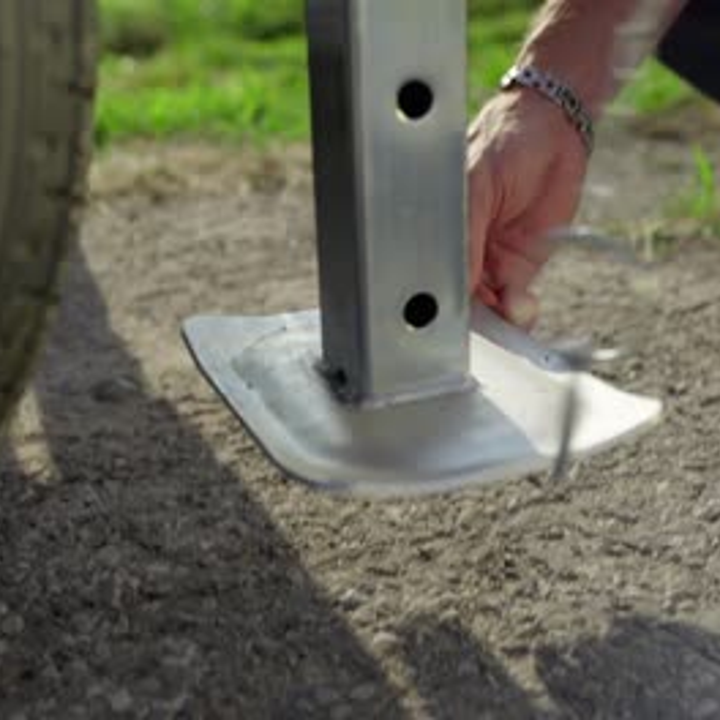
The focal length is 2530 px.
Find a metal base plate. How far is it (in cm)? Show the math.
Position in the image: (407, 429)
Edges: (205, 375), (647, 424)
Size in the image = sqrt((647 - 205)^2 + (424 - 375)^2) = 445 px
True size ≈ 25.0 cm
Distance from the camera = focal length * true size / size in the image = 2530 * 25.0 / 445 = 142.1 cm
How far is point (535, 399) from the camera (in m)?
1.436
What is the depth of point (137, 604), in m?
1.537
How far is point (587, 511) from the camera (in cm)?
165.0
